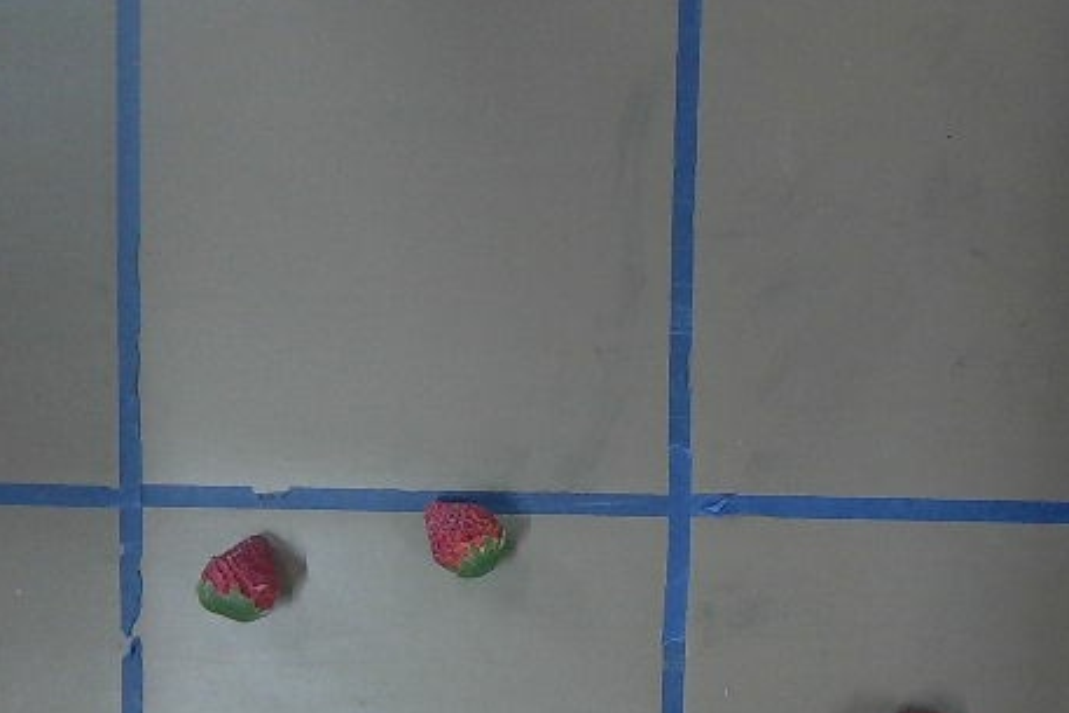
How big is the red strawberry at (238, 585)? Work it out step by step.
Actual size ≈ 3.4 cm
Edges: (203, 606), (276, 564)
Apparent size = sqrt((276 - 203)^2 + (606 - 564)^2) = 84 px
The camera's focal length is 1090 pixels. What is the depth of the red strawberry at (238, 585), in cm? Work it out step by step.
Distance = focal length * actual size / apparent size = 1090 * 3.4 / 84 = 44.1 cm
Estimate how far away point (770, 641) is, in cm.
49.0
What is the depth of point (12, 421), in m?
0.477
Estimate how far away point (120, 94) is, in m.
0.467
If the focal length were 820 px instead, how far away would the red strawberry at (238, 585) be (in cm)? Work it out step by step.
Distance = focal length * actual size / apparent size = 820 * 3.4 / 84 = 33.2 cm
